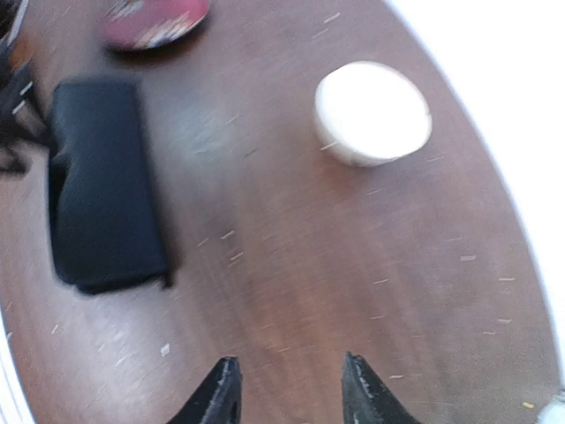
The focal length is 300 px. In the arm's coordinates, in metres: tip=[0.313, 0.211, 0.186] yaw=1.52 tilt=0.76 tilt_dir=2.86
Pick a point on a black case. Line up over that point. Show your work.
Black case: at (107, 243)
Where the gripper would land: (249, 332)
Offset right in the image ~ -0.125 m
Offset up in the image ~ 0.068 m
Image right, in the arm's axes = (cos(yaw), sin(yaw)) = (cos(1.52), sin(1.52)) = (0.051, 0.999)
Image up, in the arm's axes = (-sin(yaw), cos(yaw)) = (-0.999, 0.051)
Move = offset right * image right + offset up * image up = -0.125 * (0.051, 0.999) + 0.068 * (-0.999, 0.051) = (-0.074, -0.121) m
New position = tip + move = (0.313, 0.211) + (-0.074, -0.121) = (0.239, 0.090) m
Distance to move = sqrt((-0.074)**2 + (-0.121)**2) = 0.142 m
Already lined up (within 0.02 m)? 0.142 >= 0.02, so no
